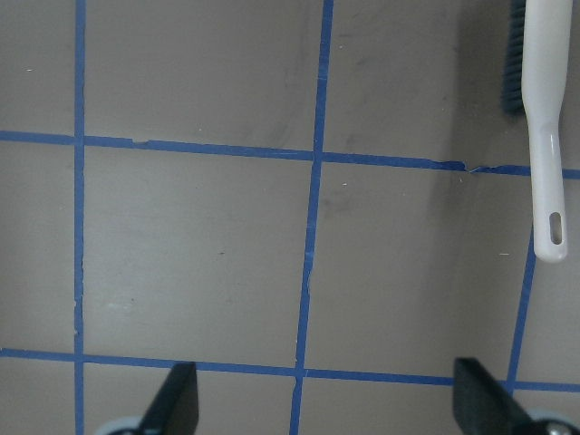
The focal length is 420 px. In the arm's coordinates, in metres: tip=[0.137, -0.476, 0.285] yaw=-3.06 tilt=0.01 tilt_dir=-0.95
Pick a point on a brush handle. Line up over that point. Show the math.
Brush handle: pixel (548, 17)
Spot straight below the gripper: (305, 248)
Gap right in the picture ≈ 0.213 m
Gap up in the picture ≈ 0.211 m
Picture right, in the arm's axes = (cos(yaw), sin(yaw)) = (cos(-3.06), sin(-3.06)) = (-0.997, -0.082)
Picture up, in the arm's axes = (-sin(yaw), cos(yaw)) = (0.082, -0.997)
Move = gap right × picture right + gap up × picture up = 0.213 × (-0.997, -0.082) + 0.211 × (0.082, -0.997) = (-0.195, -0.228) m
New position = tip + move = (0.137, -0.476) + (-0.195, -0.228) = (-0.058, -0.704) m
Distance to move = √((-0.195)² + (-0.228)²) = 0.300 m
Lined up before moving (within 0.02 m)? 0.300 ≥ 0.02, so no
